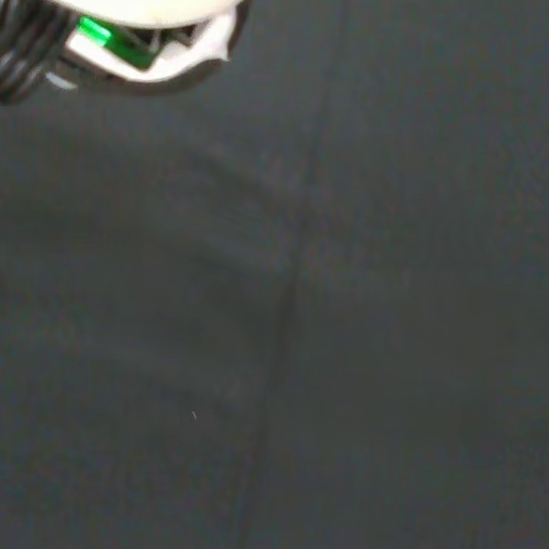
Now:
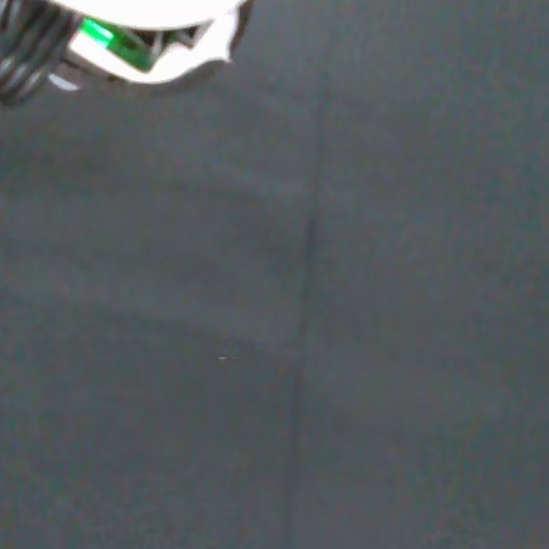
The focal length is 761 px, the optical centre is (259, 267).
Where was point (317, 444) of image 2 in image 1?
[280, 501]
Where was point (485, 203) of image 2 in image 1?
[447, 284]
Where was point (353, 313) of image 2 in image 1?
[321, 378]
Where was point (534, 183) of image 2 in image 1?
[491, 269]
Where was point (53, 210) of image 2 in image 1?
[50, 260]
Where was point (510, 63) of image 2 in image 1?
[477, 155]
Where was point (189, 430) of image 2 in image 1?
[163, 481]
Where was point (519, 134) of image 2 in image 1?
[481, 222]
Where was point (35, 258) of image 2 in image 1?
[30, 304]
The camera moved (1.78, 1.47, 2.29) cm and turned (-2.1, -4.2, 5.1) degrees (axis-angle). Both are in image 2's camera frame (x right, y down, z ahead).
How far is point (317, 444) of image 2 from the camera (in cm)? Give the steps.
Match in image 1: (280, 501)
Lens distortion: small
With the camera's turn undone = (280, 501) rotated by (2.1, 4.2, -5.1) degrees = (355, 467)
Disparity in x = 355 - 317 = 38 px
Pixels from centre = 355 - 259 = 96 px
Depth = (focal length * move right - pixels from centre * move ahead) / disparity = (761 * 1.78 - 96 * 2.29) / 38 = (1354.58 - 219.84) / 38 = 1134.74 / 38 = 29.9 cm
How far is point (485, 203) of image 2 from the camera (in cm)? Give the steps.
Match in image 1: (447, 284)
Lens distortion: small
With the camera's turn undone = (447, 284) rotated by (2.1, 4.2, -5.1) degrees = (507, 237)
Disparity in y = 237 - 203 = 34 px
Pixels from centre = 237 - 267 = -30 px
Depth = (focal length * move down - pixels from centre * move ahead) / disparity = (761 * 1.47 - (-30) * 2.29) / 34 = (1118.67 - (-68.7)) / 34 = 1187.37 / 34 = 34.9 cm
